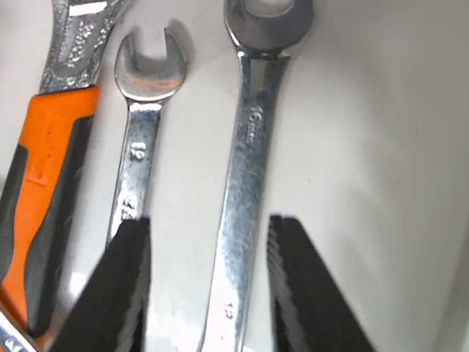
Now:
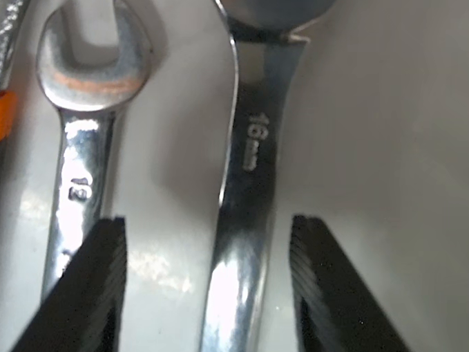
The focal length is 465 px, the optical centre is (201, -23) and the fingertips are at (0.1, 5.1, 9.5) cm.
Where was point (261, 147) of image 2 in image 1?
[257, 127]
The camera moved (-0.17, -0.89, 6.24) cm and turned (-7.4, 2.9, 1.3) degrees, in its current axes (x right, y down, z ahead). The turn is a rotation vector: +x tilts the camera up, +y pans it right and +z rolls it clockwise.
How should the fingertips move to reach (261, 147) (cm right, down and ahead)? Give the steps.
Same point in image 1: (257, 127)
Lens distortion: small
With the camera's turn undone = (257, 127) rotated by (7.4, -2.9, -1.3) degrees = (234, 61)
Parallax in y = 61 - 147 = -86 px
Pixels from centre = 61 - (-23) = 84 px
Depth = (focal length * move down - pixels from centre * move ahead) / parallax = (465 * (-0.89) - 84 * 6.24) / (-86) = (-413.85 - 524.16) / (-86) = -938.01 / (-86) = 10.9 cm
Right of the camera: about 1.4 cm
Down from the camera: about 3.7 cm
From the fingertips = (right, down, depth) - fingertips = (1.4, 3.7, 10.9) - (0.1, 5.1, 9.5) = (1.3, -1.4, 1.4) cm
Between the fingers? no
